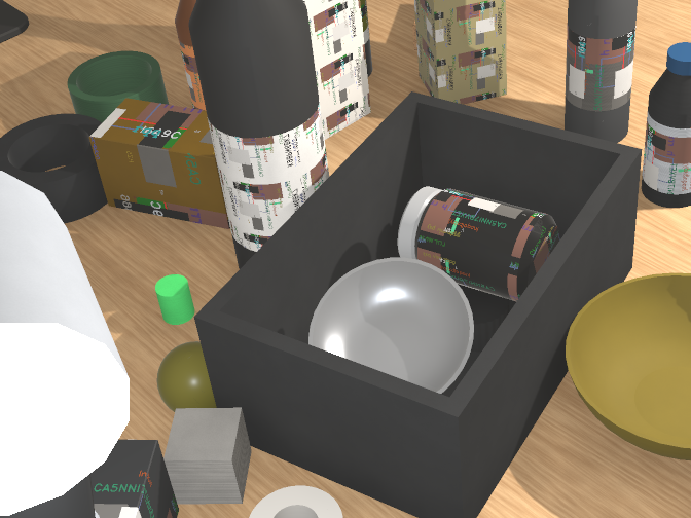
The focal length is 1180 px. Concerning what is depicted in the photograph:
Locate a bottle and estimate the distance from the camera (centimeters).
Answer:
(678, 130), 96.7 centimeters

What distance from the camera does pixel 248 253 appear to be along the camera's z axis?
0.975 m

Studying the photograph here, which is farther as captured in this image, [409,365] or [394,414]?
[409,365]

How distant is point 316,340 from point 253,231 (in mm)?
144

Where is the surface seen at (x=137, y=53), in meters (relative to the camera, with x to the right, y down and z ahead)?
(-0.213, -0.210, 1.213)

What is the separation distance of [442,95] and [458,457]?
1.684ft

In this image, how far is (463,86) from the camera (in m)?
1.158

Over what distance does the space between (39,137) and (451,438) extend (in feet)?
1.926

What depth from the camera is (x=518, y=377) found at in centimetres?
78.7

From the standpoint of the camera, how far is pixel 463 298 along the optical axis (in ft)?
2.718

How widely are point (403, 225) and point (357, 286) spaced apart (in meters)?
0.066

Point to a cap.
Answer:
(175, 299)

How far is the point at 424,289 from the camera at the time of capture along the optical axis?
0.857m

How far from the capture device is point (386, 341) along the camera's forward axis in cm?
85.4

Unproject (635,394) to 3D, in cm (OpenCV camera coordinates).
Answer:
(21.2, 9.9, 85.9)

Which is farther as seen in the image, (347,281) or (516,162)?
(516,162)

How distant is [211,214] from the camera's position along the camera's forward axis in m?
1.052

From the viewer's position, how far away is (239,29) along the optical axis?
83.5 cm
